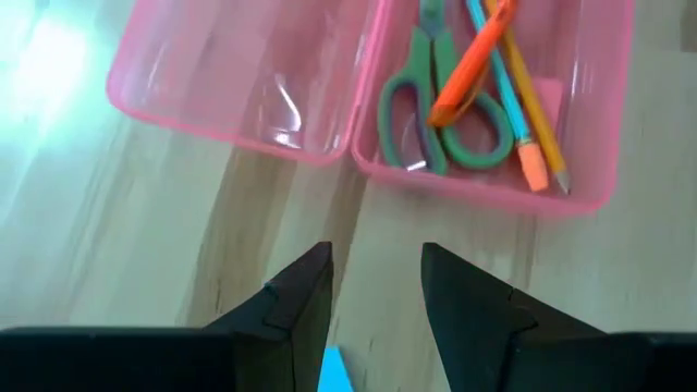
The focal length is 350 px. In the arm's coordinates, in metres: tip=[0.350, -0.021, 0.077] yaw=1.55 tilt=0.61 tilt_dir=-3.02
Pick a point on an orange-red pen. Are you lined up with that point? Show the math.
Orange-red pen: at (468, 65)
Where the gripper would land if lowered vertically: (386, 274)
Offset right in the picture: about 0.048 m
Offset up in the picture: about 0.110 m
Picture right, in the arm's axes = (cos(yaw), sin(yaw)) = (cos(1.55), sin(1.55)) = (0.021, 1.000)
Picture up, in the arm's axes = (-sin(yaw), cos(yaw)) = (-1.000, 0.021)
Move = offset right * picture right + offset up * picture up = 0.048 * (0.021, 1.000) + 0.110 * (-1.000, 0.021) = (-0.109, 0.050) m
New position = tip + move = (0.350, -0.021) + (-0.109, 0.050) = (0.241, 0.029) m
Length of the move = sqrt((-0.109)^2 + 0.050^2) = 0.120 m
Lined up (within 0.02 m)? 0.120 >= 0.02, so no
